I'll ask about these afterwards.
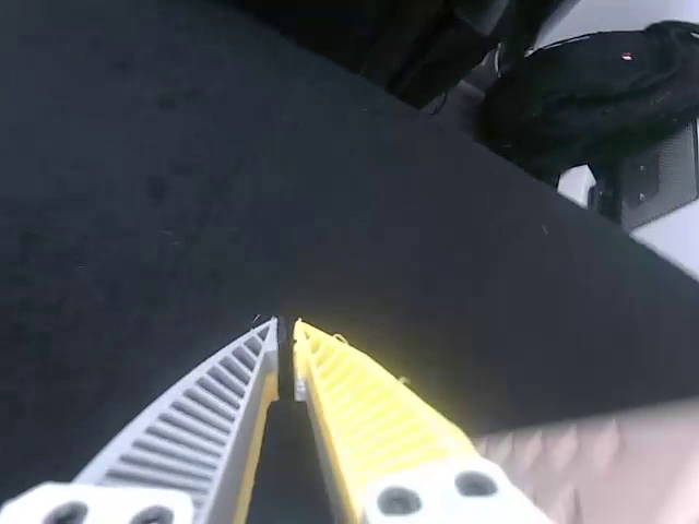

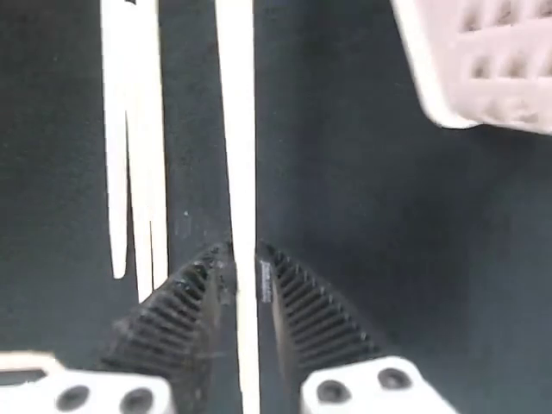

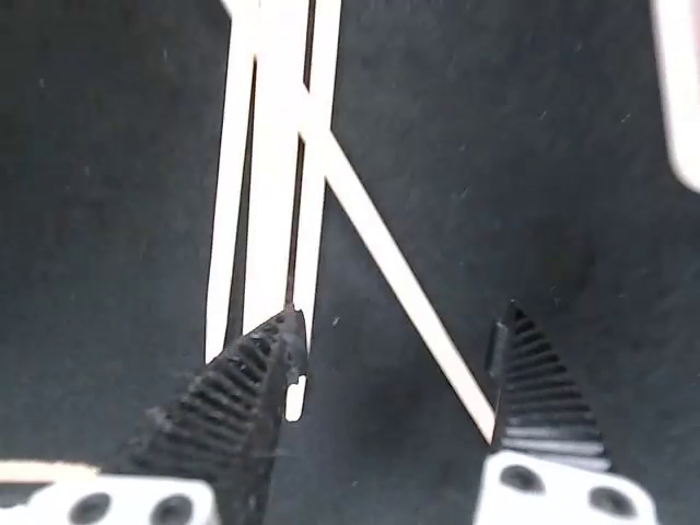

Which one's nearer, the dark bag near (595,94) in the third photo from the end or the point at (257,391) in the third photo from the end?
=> Looking at the dark bag near (595,94) in the third photo from the end and the point at (257,391) in the third photo from the end, the camera sits closer to the point at (257,391) in the third photo from the end.
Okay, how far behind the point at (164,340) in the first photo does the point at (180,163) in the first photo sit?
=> The depth of the point at (180,163) in the first photo exceeds that of the point at (164,340) in the first photo by 0.035 m.
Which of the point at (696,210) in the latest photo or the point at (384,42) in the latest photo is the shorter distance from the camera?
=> Of the point at (696,210) in the latest photo and the point at (384,42) in the latest photo, the shallower in depth is the point at (384,42) in the latest photo.
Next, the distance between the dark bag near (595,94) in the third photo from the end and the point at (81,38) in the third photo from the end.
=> As the crow flies, the dark bag near (595,94) in the third photo from the end to the point at (81,38) in the third photo from the end is 1.062 m.
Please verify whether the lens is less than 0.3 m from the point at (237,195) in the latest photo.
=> Yes.
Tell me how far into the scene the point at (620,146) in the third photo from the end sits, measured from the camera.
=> The point at (620,146) in the third photo from the end lies at roughly 1.072 m from the camera.
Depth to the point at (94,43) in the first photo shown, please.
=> Measured from the camera, the point at (94,43) in the first photo shown is 0.262 m away.
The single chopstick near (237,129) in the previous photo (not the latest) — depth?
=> Along the camera's viewing axis, the single chopstick near (237,129) in the previous photo (not the latest) is 0.156 m out.
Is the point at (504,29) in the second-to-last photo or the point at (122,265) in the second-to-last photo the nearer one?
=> Between the point at (504,29) in the second-to-last photo and the point at (122,265) in the second-to-last photo, the one closer to the camera is the point at (504,29) in the second-to-last photo.
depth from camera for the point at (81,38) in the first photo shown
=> Looking through the camera, the point at (81,38) in the first photo shown is about 0.261 m away.
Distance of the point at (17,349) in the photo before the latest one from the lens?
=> The point at (17,349) in the photo before the latest one lies at roughly 0.169 m from the camera.
